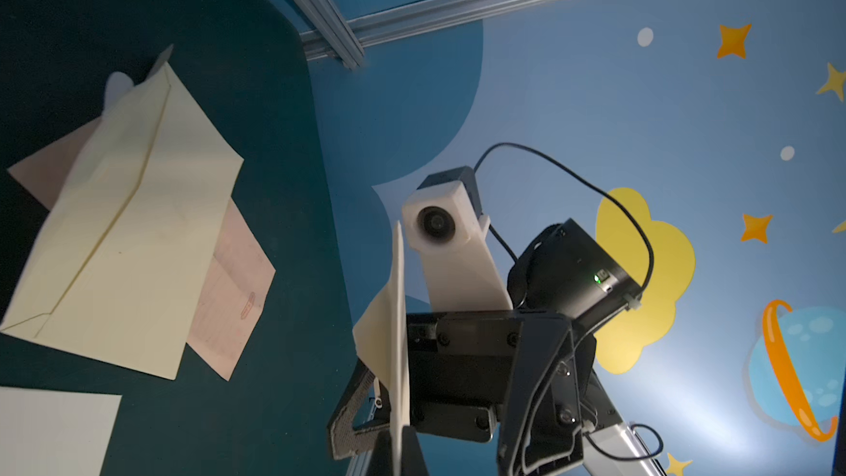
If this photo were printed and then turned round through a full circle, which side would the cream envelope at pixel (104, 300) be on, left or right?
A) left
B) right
A
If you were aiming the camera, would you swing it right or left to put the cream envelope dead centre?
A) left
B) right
A
